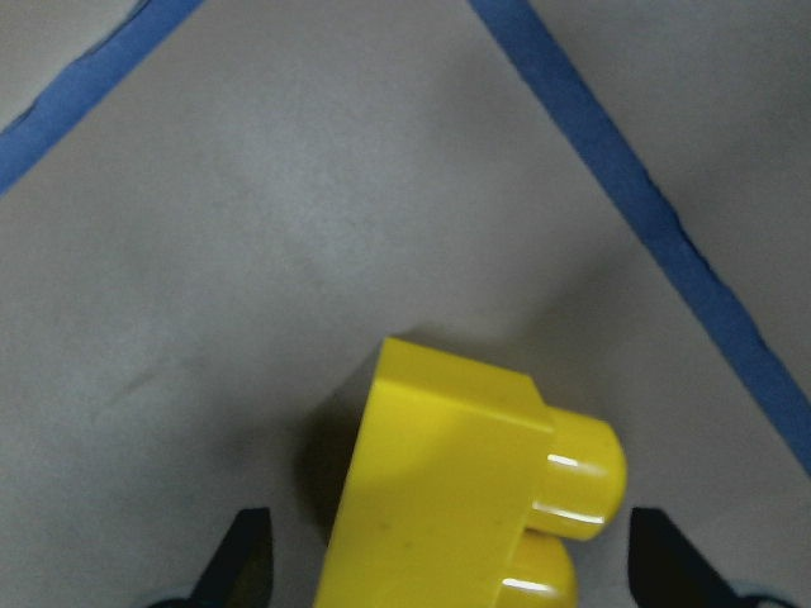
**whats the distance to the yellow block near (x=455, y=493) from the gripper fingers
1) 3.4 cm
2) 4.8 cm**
2)

